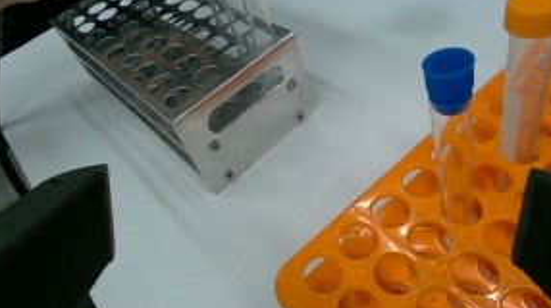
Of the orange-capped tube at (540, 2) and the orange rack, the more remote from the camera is the orange rack.
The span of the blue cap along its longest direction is 2.2 cm.
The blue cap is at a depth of 14.0 cm.
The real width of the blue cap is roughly 1.4 cm.
